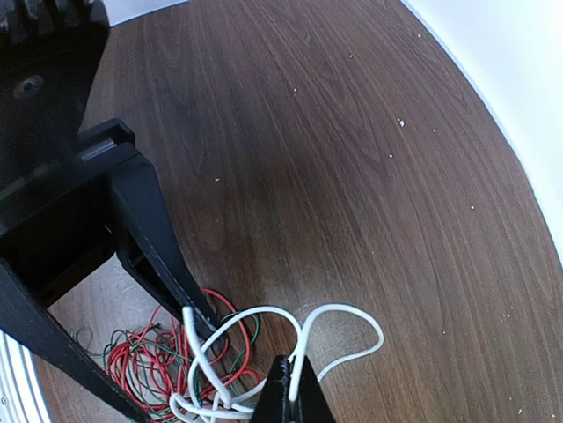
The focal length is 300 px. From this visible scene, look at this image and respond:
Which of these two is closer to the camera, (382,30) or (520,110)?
(520,110)

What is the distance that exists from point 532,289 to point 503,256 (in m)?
0.07

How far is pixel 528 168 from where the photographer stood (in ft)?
1.13

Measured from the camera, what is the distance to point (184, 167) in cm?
31.6

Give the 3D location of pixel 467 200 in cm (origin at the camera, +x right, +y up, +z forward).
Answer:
(22.4, 1.1, 32.1)

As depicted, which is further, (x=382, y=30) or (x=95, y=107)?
(x=382, y=30)

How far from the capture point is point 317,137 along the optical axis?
336mm

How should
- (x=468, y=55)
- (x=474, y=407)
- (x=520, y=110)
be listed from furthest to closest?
1. (x=468, y=55)
2. (x=520, y=110)
3. (x=474, y=407)

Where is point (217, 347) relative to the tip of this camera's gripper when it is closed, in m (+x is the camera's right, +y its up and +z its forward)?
(-0.067, -0.077, 0.167)

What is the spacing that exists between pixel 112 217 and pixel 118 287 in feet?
0.66

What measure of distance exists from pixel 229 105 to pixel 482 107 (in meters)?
0.38

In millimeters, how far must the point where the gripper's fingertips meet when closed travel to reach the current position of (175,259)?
58

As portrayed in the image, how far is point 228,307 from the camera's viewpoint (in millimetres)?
272

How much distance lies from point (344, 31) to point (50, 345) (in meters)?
0.49

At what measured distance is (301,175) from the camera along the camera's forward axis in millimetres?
319

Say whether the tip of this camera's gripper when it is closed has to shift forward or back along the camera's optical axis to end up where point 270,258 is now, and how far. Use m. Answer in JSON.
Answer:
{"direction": "forward", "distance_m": 0.198}

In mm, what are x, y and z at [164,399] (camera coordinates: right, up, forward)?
(-121, -188, 238)

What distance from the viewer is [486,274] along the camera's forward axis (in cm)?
29.2

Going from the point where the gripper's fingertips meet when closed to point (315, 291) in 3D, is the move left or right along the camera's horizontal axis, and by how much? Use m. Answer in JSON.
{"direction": "right", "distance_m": 0.027}

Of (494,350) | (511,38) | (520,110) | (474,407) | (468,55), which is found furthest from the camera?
(468,55)

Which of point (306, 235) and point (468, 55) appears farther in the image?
point (468, 55)

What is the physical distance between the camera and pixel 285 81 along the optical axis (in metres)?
0.36

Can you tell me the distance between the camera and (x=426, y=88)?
0.38m

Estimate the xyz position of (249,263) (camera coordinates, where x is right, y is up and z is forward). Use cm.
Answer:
(-3.6, -5.3, 28.7)

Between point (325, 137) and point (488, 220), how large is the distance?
0.753 feet

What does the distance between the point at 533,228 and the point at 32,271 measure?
1.641 feet

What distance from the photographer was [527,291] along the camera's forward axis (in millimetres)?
286
